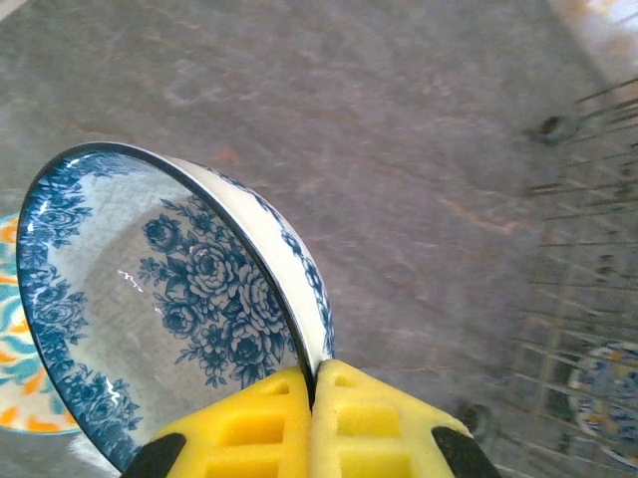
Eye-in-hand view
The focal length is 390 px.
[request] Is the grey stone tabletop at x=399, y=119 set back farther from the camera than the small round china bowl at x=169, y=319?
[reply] Yes
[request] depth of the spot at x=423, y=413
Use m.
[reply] 0.067m
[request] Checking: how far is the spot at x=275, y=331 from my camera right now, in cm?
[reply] 13.9cm
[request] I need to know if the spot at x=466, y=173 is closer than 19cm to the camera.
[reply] No
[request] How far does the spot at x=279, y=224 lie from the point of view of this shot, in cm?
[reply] 10.4cm
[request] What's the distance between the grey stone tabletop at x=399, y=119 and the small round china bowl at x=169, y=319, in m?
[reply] 0.311m
